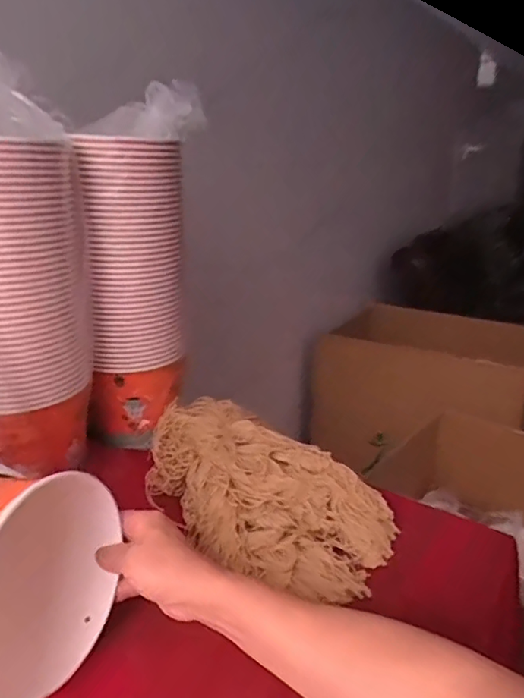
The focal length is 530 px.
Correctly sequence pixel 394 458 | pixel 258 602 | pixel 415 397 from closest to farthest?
pixel 258 602
pixel 394 458
pixel 415 397

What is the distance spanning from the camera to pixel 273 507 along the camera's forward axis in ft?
1.908

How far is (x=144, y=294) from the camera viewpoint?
0.704 metres

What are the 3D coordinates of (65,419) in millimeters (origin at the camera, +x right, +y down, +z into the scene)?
(-253, 91, 685)

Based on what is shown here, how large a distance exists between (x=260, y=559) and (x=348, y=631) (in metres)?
0.168

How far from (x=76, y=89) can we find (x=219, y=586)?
2.750ft

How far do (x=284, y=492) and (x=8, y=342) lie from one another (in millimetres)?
351

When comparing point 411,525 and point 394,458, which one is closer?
point 411,525

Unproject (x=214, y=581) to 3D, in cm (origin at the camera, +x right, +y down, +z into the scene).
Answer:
(-3.8, 18.5, 42.3)

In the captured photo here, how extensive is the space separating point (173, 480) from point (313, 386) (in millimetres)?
1311

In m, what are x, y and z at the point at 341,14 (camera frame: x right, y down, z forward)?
(0.072, -0.303, 0.482)

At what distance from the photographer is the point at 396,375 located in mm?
1684

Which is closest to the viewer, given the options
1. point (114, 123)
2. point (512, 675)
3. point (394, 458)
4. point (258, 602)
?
point (512, 675)

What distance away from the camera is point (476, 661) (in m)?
0.354

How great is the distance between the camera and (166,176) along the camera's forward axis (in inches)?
26.63

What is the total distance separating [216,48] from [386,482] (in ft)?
3.393

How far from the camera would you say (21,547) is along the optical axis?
50.6 cm

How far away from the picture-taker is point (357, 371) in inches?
69.79

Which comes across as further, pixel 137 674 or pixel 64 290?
pixel 64 290

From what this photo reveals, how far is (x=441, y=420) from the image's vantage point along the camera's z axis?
118.7 cm

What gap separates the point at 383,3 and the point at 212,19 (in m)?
0.348

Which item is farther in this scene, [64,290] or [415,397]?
[415,397]

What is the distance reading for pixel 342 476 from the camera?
2.084 feet
